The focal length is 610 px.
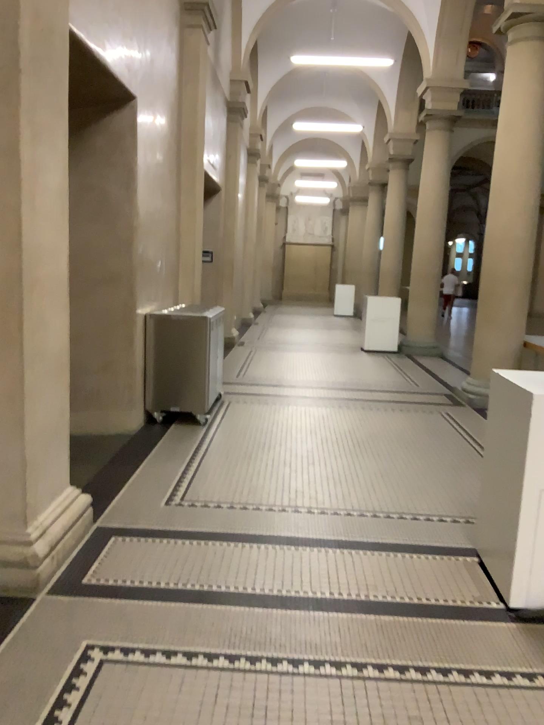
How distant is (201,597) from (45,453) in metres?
0.99

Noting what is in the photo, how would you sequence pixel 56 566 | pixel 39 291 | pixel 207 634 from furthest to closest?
pixel 56 566 > pixel 39 291 > pixel 207 634

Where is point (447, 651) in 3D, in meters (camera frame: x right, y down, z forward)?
(0.69, 1.14, 2.39)

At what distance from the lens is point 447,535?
3428 mm

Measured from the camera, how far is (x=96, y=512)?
11.7 ft

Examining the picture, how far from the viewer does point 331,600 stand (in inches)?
107

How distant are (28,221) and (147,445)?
2.67 meters

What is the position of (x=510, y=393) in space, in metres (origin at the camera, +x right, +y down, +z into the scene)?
(1.10, 0.16, 2.83)

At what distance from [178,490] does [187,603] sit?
1.36 meters

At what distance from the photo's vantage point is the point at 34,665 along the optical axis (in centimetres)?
220

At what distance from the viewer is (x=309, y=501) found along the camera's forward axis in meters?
3.85

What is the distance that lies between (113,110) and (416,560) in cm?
394

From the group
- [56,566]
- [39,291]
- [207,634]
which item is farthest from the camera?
[56,566]

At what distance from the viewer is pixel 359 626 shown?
2.53m

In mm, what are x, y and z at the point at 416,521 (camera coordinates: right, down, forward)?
(851, 954, 3609)

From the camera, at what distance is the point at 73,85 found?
4105 mm

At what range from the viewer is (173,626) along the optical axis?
2.48 metres

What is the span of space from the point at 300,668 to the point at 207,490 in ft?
6.03

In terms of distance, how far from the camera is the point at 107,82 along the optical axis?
168 inches

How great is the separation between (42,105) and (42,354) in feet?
3.58

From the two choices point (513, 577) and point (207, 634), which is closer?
point (207, 634)
